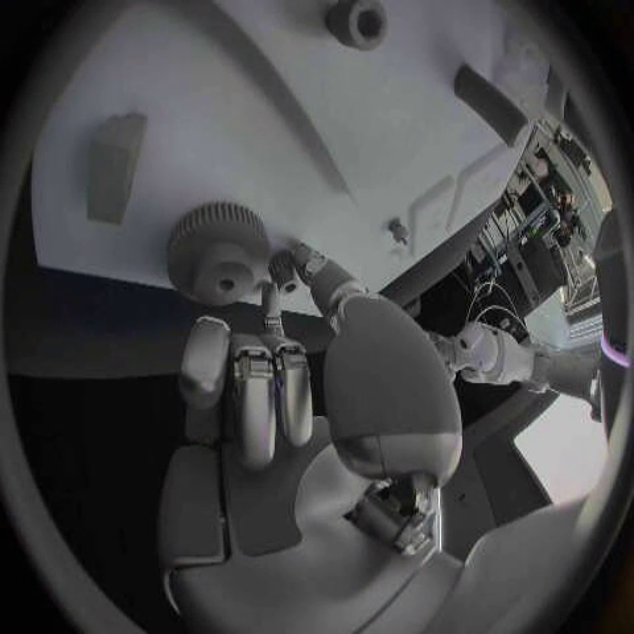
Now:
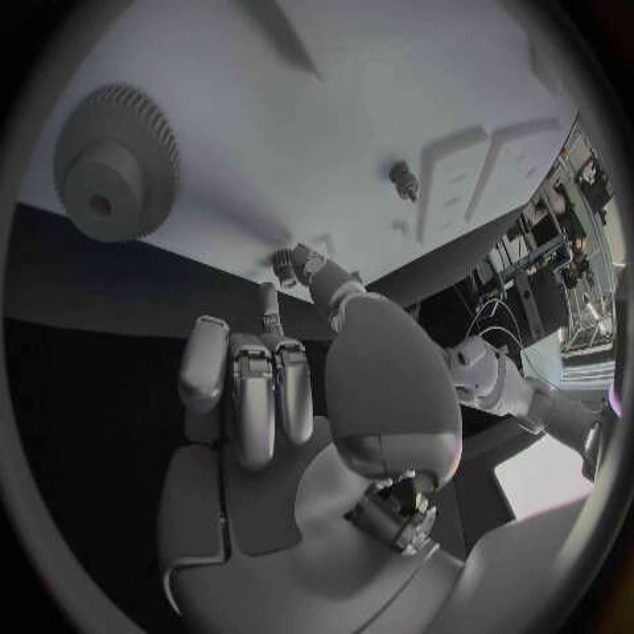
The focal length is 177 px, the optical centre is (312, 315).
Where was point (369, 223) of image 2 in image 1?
[374, 257]
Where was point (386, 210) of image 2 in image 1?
[386, 246]
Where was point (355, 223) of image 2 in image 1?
[365, 260]
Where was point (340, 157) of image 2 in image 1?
[357, 228]
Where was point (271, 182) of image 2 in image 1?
[316, 252]
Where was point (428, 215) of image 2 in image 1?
[416, 240]
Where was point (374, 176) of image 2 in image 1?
[378, 231]
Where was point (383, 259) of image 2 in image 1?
[385, 275]
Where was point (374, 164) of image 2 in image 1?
[378, 225]
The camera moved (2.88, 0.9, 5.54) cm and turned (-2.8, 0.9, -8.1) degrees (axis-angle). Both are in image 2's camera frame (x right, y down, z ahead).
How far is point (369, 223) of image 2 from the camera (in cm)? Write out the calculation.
Same point in image 1: (374, 257)
Lens distortion: too large to triangulate
Estimated depth ~ 13.7 cm
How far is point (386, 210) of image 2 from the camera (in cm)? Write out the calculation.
Same point in image 1: (386, 246)
Lens distortion: too large to triangulate
Estimated depth ~ 12.6 cm
